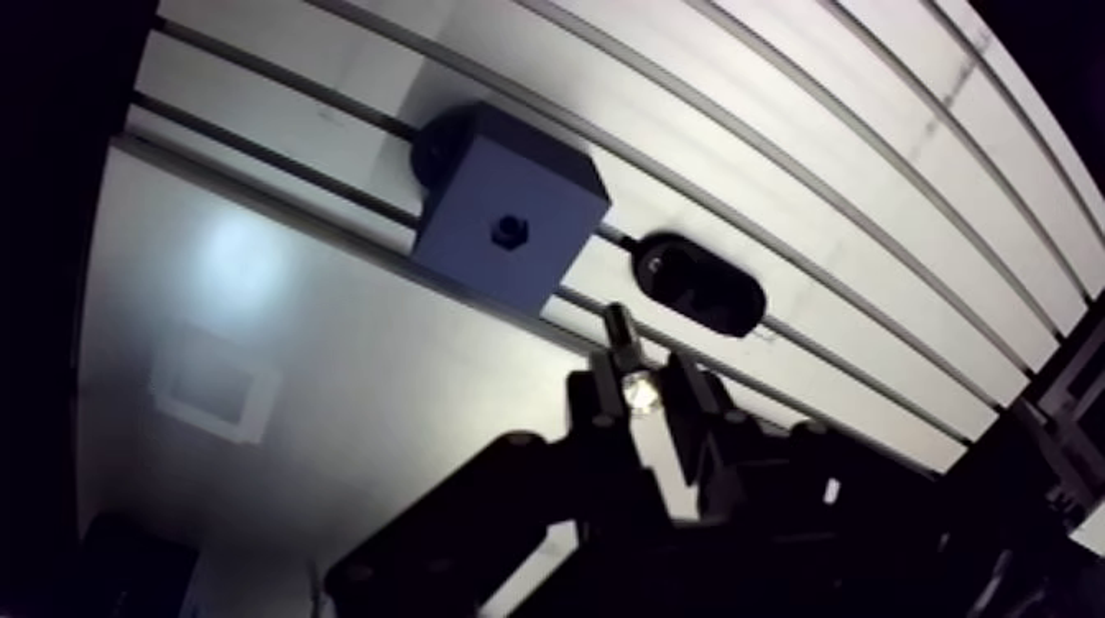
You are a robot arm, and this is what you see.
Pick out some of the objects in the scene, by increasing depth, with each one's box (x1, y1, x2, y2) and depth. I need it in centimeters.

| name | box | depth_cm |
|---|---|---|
| blue block with hole | [411, 104, 610, 316] | 30.2 |
| black oval plastic part | [409, 105, 479, 191] | 34.5 |
| black oval plastic part | [631, 233, 766, 337] | 39.4 |

